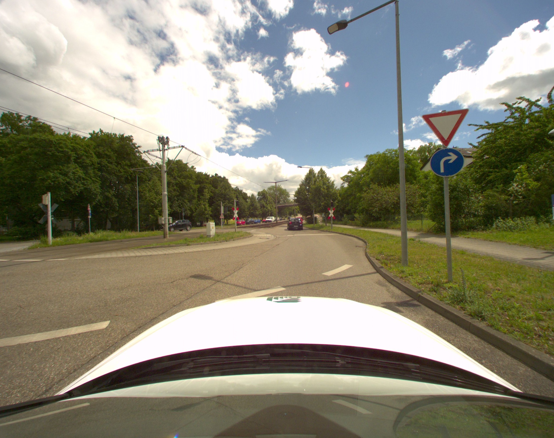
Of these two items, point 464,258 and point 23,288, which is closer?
point 23,288

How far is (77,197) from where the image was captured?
30240 mm

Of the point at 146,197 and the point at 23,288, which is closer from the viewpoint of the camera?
the point at 23,288

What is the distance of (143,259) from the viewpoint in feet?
25.4

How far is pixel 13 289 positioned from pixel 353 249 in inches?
419

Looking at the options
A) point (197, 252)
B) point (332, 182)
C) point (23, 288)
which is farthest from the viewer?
point (332, 182)

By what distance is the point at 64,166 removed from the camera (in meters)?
23.7

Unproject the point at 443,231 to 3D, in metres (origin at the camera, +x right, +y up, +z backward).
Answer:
(10.22, -0.83, -13.04)

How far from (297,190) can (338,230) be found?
17.2 metres

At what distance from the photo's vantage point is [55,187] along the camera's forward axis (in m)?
22.6

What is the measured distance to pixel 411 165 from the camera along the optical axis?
90.1ft

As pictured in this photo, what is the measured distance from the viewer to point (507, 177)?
17.0 metres

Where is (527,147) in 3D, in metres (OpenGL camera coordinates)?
(19.26, 5.41, -16.17)

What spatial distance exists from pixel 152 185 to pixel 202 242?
26704 mm

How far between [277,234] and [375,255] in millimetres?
12200

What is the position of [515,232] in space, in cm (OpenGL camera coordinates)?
(1170, -72, -1035)

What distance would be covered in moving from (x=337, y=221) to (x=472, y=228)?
2010cm

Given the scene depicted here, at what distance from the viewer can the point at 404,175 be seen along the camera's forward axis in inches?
249

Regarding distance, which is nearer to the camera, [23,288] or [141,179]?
[23,288]

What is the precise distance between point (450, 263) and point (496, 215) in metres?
10.6

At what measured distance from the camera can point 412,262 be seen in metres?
6.60

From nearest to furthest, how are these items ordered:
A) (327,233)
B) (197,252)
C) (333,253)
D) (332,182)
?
(333,253)
(197,252)
(327,233)
(332,182)

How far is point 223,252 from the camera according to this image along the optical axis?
9.29 m
